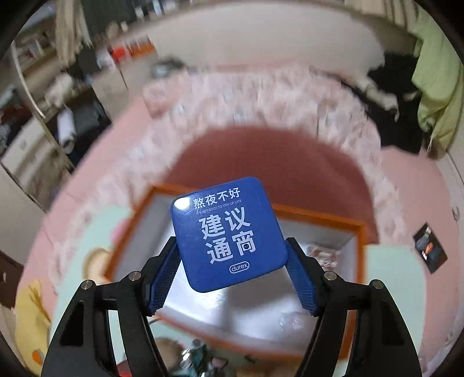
(1) Should the camera swing right or left to carry the orange box at <319, 221> away from the centre of the view?
Solution: Left
(2) If this photo were flipped vertically, which side would the orange box at <319, 221> be on, right or left?
Solution: Right
